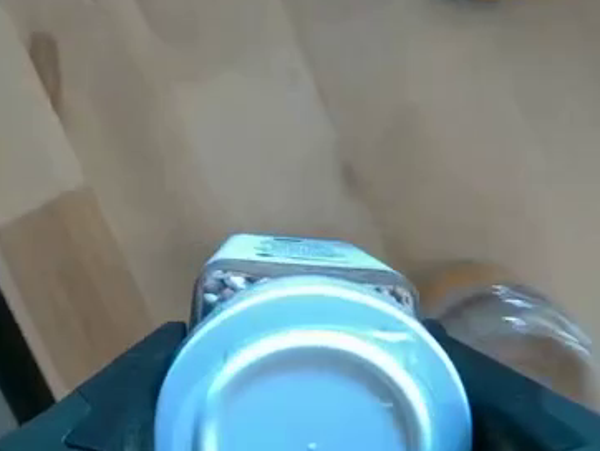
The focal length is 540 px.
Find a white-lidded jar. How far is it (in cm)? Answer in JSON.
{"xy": [310, 433], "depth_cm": 7.2}
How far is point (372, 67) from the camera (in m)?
0.17
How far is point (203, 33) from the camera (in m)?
0.18
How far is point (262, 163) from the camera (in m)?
0.19
